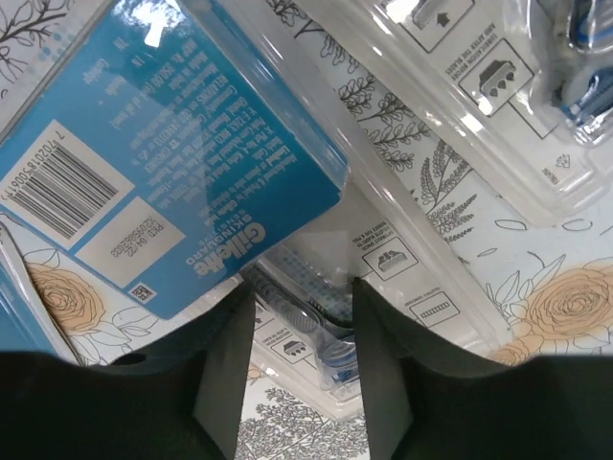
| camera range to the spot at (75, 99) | 9 cm |
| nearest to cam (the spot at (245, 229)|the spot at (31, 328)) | The spot at (245, 229) |
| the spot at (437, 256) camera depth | 14 cm |
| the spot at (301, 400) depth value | 20 cm |
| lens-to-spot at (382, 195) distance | 13 cm |
